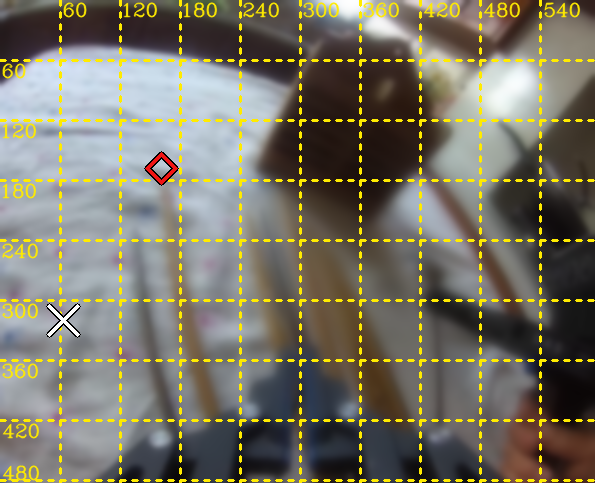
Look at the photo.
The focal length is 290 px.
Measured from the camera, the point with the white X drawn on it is 11.3 cm away.
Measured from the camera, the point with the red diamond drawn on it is 22.5 cm away.
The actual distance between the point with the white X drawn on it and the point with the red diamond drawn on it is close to 15.2 cm.
